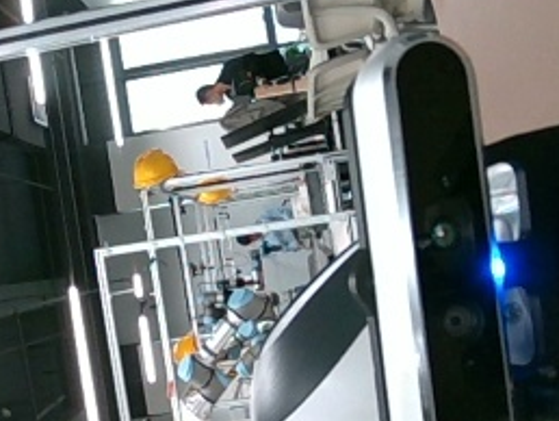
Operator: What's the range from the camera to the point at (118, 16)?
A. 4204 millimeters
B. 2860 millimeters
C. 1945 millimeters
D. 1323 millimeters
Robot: D. 1323 millimeters
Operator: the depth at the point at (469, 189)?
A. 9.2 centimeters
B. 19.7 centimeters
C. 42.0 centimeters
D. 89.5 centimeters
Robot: B. 19.7 centimeters
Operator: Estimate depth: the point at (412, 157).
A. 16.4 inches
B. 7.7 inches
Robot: B. 7.7 inches
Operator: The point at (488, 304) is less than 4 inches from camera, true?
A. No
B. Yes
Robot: A. No
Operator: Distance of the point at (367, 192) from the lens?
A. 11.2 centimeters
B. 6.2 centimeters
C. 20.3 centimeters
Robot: C. 20.3 centimeters
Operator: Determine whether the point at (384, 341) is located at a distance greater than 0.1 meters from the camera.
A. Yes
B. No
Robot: A. Yes
